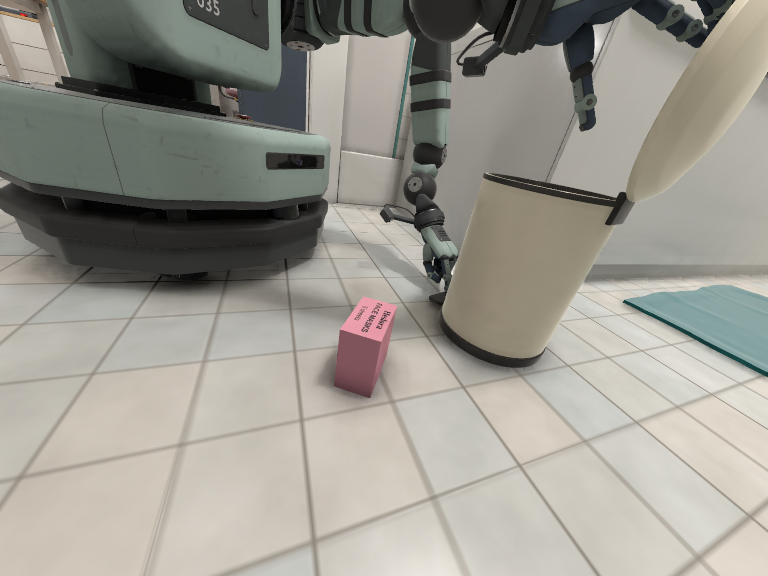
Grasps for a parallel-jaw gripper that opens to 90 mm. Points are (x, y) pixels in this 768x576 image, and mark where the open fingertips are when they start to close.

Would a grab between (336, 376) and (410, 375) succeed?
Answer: No

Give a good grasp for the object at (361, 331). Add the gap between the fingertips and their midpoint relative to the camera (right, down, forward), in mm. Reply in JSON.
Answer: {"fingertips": [[336, 326], [401, 351]], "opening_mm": 84, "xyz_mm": [-19, 59, 315]}

